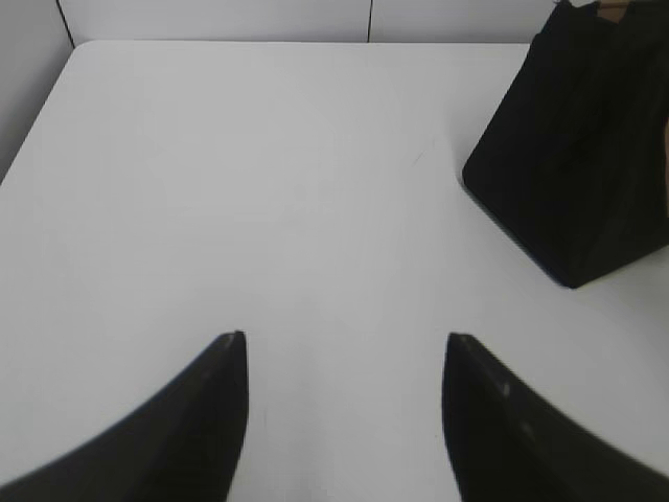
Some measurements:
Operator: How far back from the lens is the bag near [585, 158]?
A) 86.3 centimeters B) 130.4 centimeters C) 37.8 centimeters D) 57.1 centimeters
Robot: C
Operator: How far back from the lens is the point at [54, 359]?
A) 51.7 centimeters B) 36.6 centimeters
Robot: B
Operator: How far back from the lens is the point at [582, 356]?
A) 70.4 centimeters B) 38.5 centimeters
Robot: B
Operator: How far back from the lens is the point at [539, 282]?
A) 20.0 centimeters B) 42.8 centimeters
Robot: B
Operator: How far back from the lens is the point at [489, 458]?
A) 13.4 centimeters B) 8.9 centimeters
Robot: B
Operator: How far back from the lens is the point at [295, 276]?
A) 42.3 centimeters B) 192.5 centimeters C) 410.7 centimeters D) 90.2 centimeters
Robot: A
